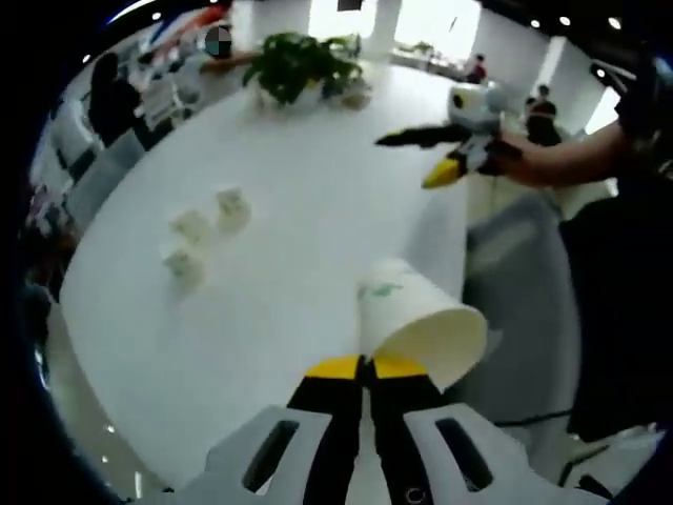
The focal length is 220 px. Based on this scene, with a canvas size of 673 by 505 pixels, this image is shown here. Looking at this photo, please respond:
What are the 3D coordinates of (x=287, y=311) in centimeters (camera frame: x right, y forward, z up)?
(-10.4, 30.6, -7.7)

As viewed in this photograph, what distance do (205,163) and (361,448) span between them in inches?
28.44

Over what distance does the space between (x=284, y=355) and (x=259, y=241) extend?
19.7 centimetres

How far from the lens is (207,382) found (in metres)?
0.233

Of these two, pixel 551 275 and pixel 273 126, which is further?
pixel 273 126

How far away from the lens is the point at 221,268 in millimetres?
328

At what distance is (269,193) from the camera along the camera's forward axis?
0.423m

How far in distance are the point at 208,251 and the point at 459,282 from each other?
0.448 meters

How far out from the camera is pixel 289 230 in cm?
37.8

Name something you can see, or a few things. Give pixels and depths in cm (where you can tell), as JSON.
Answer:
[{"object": "leafy green potted plant", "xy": [300, 63]}, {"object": "long white table", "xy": [315, 210], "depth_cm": 40.5}, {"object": "cup", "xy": [421, 322], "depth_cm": 9.7}]

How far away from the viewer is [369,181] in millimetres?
460

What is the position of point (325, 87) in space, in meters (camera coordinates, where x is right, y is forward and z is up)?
(-0.125, 0.636, 0.623)

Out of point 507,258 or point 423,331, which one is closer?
point 423,331

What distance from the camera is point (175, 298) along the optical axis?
0.948 ft

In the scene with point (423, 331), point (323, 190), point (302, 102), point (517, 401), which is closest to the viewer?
point (423, 331)

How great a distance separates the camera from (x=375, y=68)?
115.4 centimetres

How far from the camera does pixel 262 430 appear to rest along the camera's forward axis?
0.052 m

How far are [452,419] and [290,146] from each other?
61.4cm
